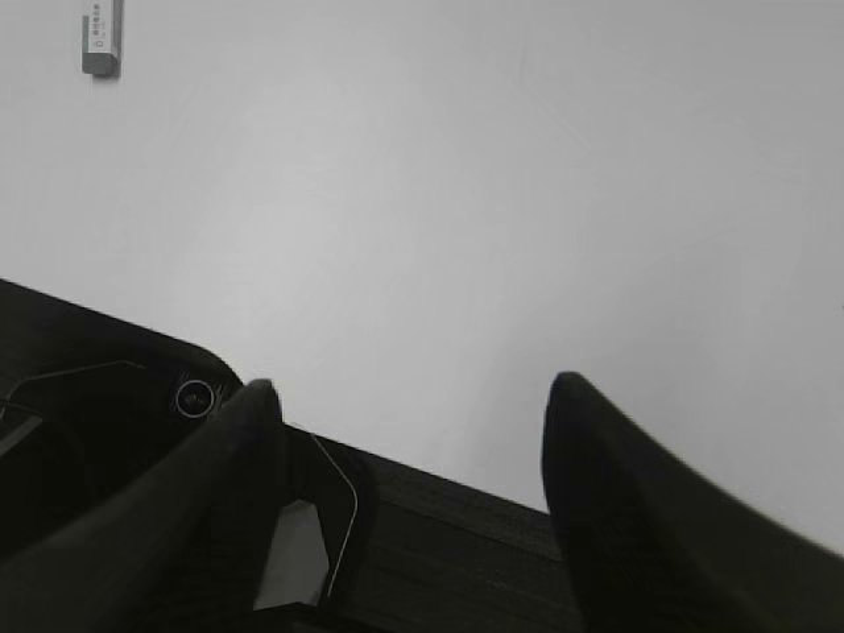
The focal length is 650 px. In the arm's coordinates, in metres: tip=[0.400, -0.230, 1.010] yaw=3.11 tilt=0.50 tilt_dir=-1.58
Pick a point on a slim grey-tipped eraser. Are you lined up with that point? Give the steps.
Slim grey-tipped eraser: at (110, 25)
Going straight down, the gripper lands at: (417, 371)
Gap right in the image ≈ -0.158 m
Gap up in the image ≈ 0.182 m
Image right, in the arm's axes = (cos(yaw), sin(yaw)) = (cos(3.11), sin(3.11)) = (-1.000, 0.032)
Image up, in the arm's axes = (-sin(yaw), cos(yaw)) = (-0.032, -1.000)
Move = gap right × image right + gap up × image up = -0.158 × (-1.000, 0.032) + 0.182 × (-0.032, -1.000) = (0.152, -0.187) m
Goal = tip + move = (0.400, -0.230) + (0.152, -0.187) = (0.552, -0.417) m
Distance to move = √(0.152² + (-0.187)²) = 0.241 m
Lined up (within 0.02 m)? 0.241 ≥ 0.02, so no
